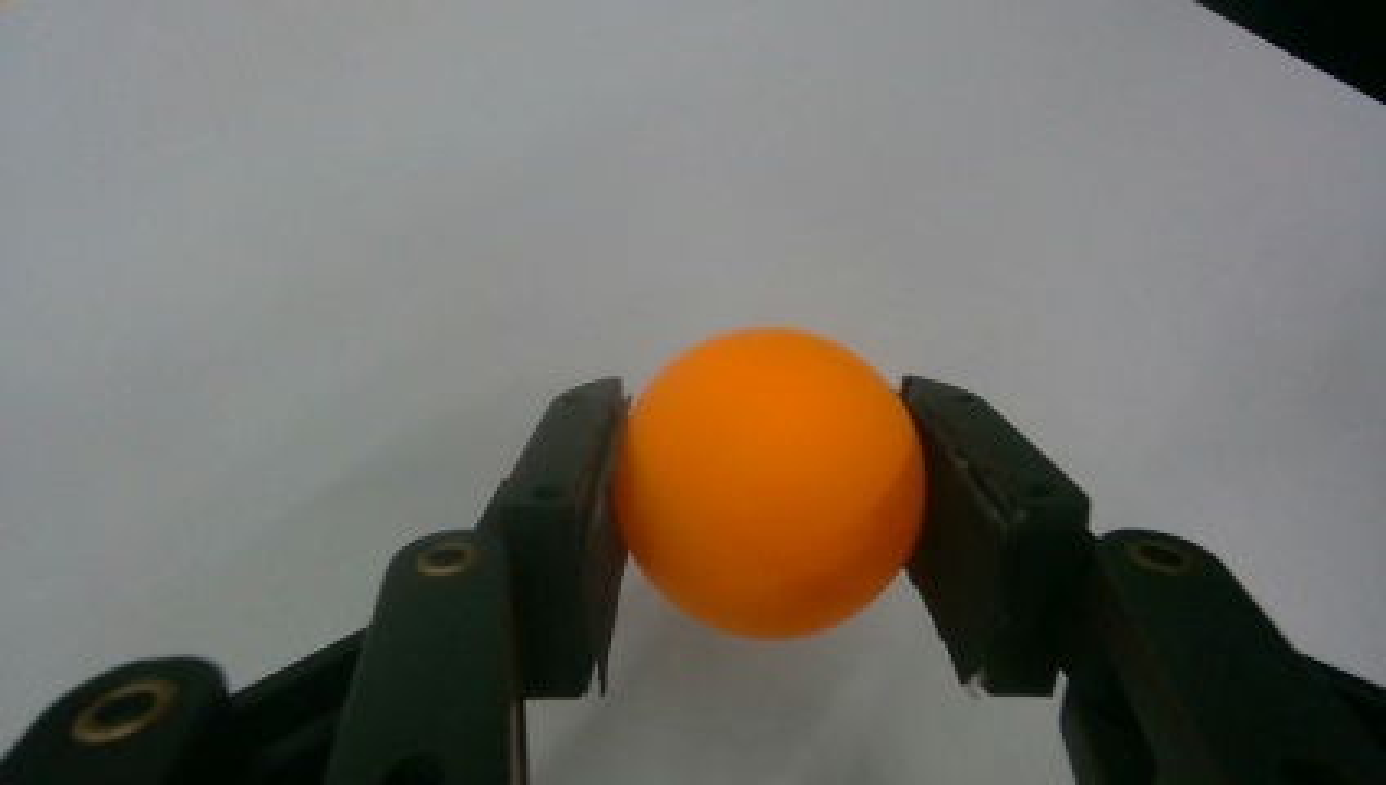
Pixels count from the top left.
Determine whether the orange ball at <773, 456> is wider than 0.02 meters. Reply YES or NO. YES
How far is the orange ball at <773, 456> from where the picture was taken? Use a full sentence. The picture puts the orange ball at <773, 456> at a depth of 0.068 meters.
